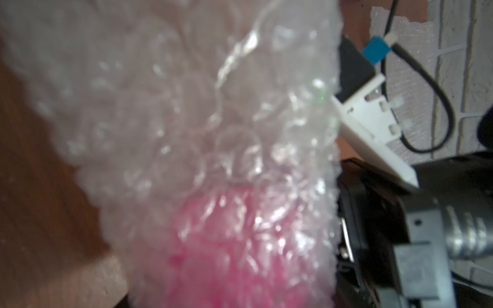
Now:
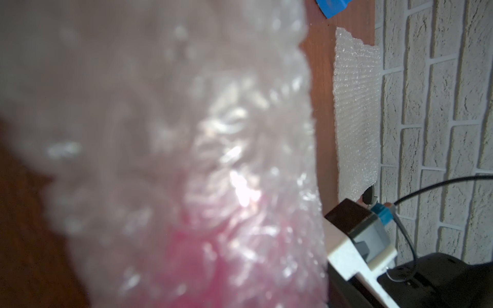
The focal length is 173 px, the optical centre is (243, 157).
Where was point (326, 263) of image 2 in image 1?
moved
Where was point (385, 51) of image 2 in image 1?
[440, 26]
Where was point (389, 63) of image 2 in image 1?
[445, 40]
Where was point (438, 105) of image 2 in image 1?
out of view
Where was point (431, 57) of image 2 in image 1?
out of view
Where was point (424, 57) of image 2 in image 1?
out of view
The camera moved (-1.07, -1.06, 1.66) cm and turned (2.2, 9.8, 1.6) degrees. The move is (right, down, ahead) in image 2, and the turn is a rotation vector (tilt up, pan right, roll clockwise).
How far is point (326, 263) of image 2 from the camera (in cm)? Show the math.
In image 1: it moved, so can't triangulate
Depth ≈ 8.3 cm
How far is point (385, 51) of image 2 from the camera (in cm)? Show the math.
In image 1: (440, 26)
Lens distortion: small, but non-square pixels can throw off triangulation
Depth ≈ 48.7 cm
